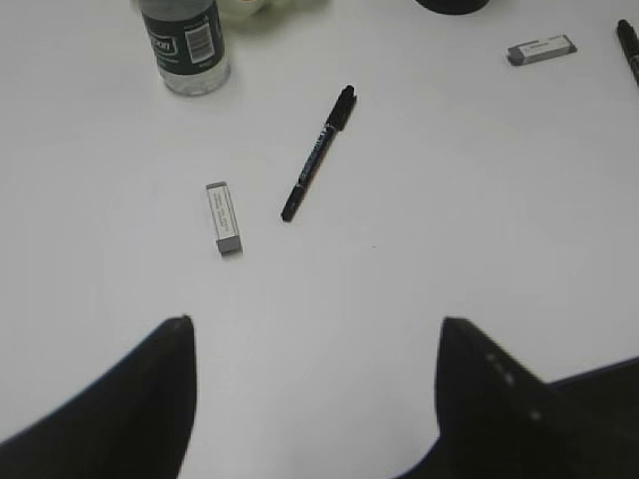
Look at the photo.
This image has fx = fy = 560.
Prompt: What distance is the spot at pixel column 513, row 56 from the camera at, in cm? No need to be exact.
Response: 47

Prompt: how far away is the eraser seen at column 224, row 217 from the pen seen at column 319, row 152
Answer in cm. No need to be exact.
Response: 9

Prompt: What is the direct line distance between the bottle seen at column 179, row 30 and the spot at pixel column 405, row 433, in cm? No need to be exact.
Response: 31

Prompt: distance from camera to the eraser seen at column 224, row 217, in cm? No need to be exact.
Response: 38

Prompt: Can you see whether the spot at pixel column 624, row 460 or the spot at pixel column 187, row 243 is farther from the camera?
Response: spot at pixel column 187, row 243

